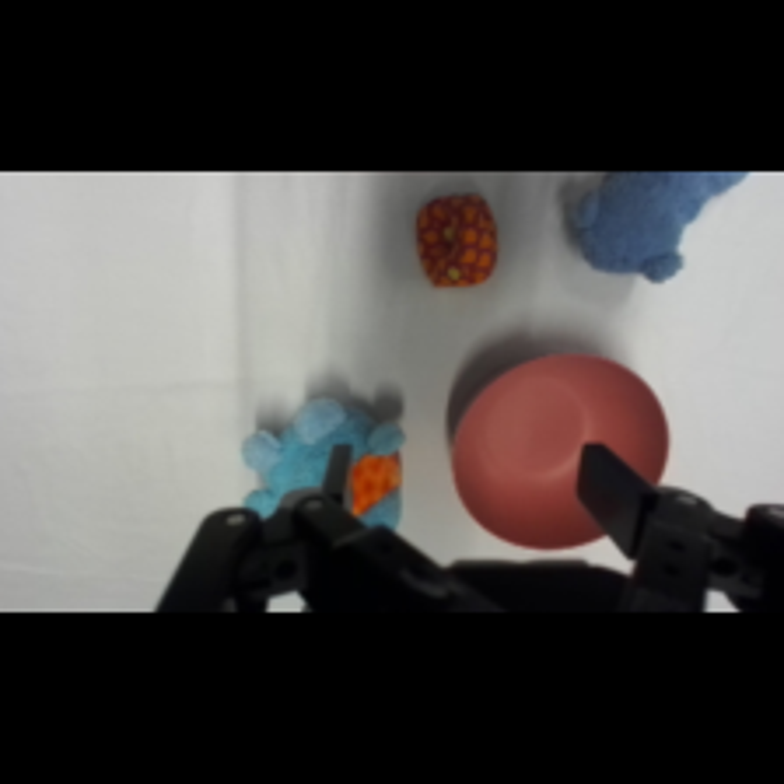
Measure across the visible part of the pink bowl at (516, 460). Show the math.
True size ~ 17.8 cm
Edge pixels: (483, 524), (631, 376)
Size in the image = sqrt((631 - 483)**2 + (524 - 376)**2) = 209 px
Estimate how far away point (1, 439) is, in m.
0.420
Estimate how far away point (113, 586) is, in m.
0.471
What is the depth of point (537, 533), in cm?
38.9
